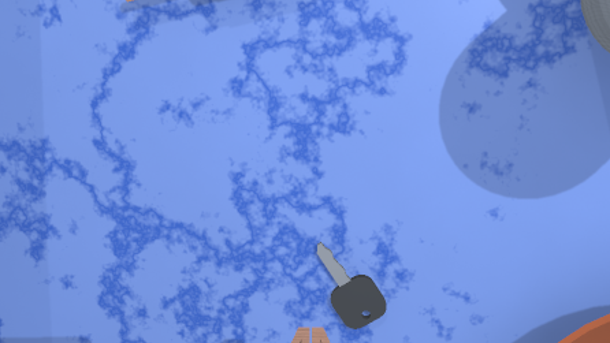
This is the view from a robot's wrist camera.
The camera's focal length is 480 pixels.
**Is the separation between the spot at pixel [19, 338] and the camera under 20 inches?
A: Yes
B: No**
A

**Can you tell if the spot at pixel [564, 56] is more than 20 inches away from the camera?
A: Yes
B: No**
B

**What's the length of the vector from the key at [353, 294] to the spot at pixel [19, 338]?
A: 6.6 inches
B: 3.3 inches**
A

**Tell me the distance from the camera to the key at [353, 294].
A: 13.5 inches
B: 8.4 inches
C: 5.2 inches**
B

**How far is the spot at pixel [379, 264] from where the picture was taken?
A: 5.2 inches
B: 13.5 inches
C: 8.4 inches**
C

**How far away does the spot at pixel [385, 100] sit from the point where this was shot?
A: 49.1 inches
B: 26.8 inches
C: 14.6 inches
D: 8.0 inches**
D

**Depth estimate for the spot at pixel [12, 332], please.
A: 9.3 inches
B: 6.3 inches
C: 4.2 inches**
A

